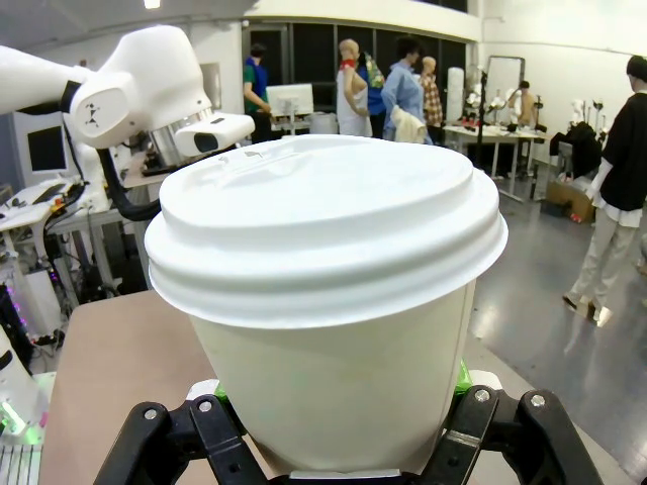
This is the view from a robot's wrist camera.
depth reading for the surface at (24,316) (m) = 1.86
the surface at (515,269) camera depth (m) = 2.73
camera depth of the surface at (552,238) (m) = 3.21
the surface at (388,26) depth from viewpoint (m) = 5.83
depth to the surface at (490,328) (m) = 2.08
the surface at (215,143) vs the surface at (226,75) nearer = surface at (215,143)
